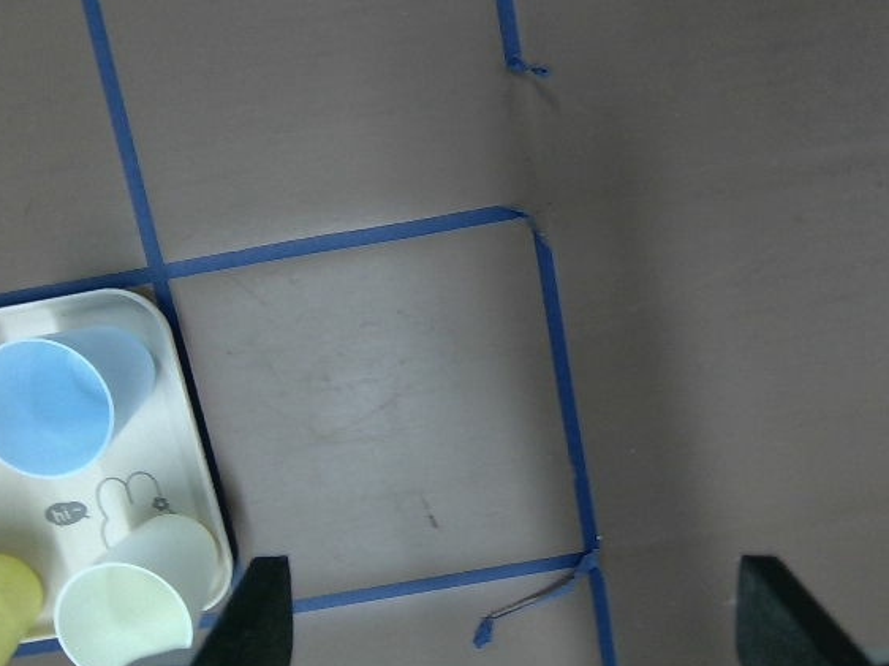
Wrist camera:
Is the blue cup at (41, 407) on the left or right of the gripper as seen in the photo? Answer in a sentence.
For the blue cup at (41, 407), it's left.
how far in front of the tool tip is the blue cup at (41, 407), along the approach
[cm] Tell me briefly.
About 27.0 cm.
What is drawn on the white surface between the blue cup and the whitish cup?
There is a simple line-drawn bunny with a small flower and a grey speech bubble that says "hi".
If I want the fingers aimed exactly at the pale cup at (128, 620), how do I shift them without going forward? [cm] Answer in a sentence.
I'd say 22.5 cm left and 17.2 cm down.
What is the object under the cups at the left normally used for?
It is a tray, normally used for holding or carrying things such as food and drinks.
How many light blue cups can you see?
There is one light blue cup.
